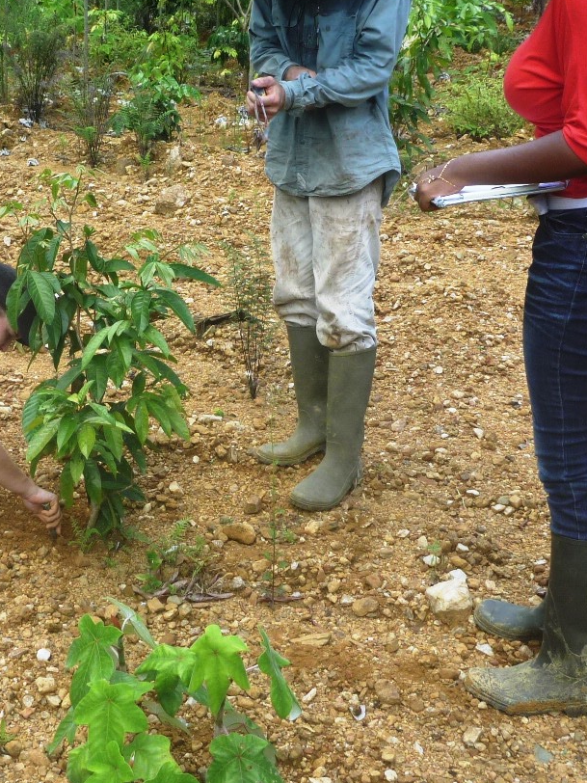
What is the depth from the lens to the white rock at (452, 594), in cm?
248.6
